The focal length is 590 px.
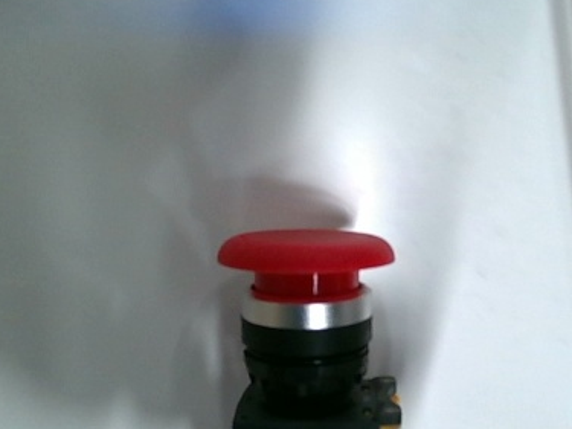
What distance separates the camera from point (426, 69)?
0.564 ft

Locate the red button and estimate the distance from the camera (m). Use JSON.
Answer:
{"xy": [307, 252], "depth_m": 0.133}

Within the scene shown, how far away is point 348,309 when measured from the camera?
0.131 meters

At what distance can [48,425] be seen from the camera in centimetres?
18.4

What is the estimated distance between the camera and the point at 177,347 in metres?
0.182

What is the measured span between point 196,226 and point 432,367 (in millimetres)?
86

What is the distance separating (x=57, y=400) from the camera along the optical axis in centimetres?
18.3

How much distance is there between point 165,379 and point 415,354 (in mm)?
79

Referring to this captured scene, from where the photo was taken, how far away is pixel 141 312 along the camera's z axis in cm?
18.0

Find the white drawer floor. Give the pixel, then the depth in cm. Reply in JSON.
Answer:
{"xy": [48, 209], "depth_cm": 17.6}

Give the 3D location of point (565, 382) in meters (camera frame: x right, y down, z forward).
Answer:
(0.094, 0.056, 0.186)

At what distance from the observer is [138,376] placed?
0.600ft

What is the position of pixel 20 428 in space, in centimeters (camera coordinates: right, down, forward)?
(-8.0, 6.5, 18.4)

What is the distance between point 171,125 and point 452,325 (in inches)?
4.09

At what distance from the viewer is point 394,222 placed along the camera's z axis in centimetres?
17.7

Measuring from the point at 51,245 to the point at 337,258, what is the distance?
0.298ft
